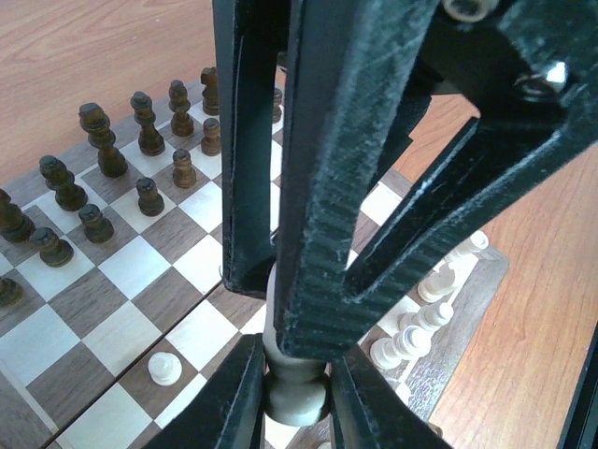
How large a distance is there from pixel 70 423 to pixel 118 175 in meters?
0.148

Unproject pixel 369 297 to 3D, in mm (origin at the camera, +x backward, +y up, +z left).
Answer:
(-68, -13, -14)

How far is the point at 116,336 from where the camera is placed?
0.197 m

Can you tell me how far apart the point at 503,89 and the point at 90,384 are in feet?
0.700

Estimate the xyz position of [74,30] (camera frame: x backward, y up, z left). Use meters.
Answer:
(-0.339, 0.183, 0.208)

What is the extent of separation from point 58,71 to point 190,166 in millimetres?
180

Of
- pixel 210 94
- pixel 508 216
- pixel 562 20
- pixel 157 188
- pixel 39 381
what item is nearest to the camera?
pixel 562 20

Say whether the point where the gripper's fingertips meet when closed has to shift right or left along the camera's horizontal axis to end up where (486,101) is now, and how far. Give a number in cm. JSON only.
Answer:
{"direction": "right", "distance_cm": 3.3}

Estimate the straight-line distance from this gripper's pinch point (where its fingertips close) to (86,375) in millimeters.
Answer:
147

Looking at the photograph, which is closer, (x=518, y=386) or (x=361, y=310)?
(x=361, y=310)

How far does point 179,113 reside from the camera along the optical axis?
0.841 feet

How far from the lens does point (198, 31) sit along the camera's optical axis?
0.371 metres

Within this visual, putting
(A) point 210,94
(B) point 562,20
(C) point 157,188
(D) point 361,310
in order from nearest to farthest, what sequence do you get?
1. (B) point 562,20
2. (D) point 361,310
3. (C) point 157,188
4. (A) point 210,94

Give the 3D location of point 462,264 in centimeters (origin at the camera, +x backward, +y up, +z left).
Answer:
(-26.5, -2.8, -12.2)

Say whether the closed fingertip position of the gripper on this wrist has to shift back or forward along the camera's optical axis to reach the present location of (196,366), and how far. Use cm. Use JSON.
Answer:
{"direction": "forward", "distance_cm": 10.3}

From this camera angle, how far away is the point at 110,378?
187 mm

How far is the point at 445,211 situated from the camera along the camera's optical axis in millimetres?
65

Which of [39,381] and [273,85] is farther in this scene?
[39,381]

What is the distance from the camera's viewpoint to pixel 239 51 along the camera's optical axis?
0.079 metres

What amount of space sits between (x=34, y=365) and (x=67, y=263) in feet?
0.185

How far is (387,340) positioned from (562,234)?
9.15 inches

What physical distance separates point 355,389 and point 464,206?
1.47 inches

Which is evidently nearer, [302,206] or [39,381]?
[302,206]

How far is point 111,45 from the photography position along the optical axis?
1.111 feet

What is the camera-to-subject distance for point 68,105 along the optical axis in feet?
0.971

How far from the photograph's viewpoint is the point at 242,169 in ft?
0.278

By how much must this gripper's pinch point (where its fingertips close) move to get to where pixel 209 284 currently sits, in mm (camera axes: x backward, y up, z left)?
(-126, -1, 53)
